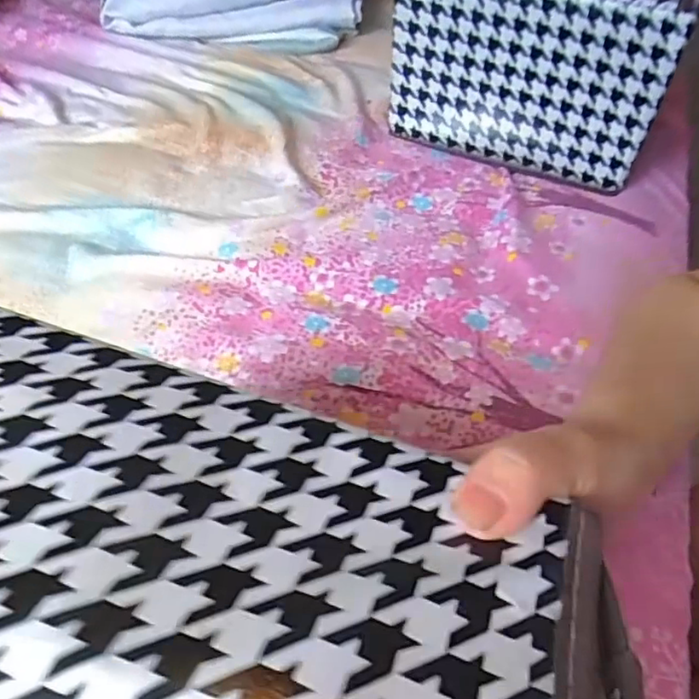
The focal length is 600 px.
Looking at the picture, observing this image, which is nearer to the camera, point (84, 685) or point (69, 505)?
point (84, 685)

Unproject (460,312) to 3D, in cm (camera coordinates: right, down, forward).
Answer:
(8.8, -2.9, 47.2)

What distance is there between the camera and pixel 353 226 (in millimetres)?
543

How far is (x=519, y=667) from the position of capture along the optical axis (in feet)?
0.466

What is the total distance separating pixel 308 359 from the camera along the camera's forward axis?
0.428 meters

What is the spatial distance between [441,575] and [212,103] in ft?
2.202

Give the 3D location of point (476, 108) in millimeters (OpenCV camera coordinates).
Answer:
(130, -246, 610)

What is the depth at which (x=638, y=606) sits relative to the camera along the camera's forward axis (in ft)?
1.090

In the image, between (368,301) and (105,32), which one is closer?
(368,301)

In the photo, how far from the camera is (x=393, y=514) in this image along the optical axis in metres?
0.174

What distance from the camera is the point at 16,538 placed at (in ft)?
0.494

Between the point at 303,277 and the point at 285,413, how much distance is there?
12.00 inches

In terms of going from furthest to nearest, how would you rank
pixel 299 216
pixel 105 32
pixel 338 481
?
pixel 105 32 → pixel 299 216 → pixel 338 481

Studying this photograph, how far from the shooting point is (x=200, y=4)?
2.670 feet

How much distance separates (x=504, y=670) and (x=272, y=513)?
0.231 feet

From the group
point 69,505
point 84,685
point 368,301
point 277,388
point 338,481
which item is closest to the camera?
point 84,685

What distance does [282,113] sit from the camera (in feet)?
2.213

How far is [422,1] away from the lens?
0.579 meters

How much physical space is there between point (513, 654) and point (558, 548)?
3.8 centimetres

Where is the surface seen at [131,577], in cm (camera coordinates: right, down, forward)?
(-5.2, 5.5, 14.6)

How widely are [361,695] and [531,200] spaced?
538 millimetres

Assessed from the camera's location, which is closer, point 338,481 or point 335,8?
point 338,481

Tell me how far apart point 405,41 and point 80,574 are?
603mm
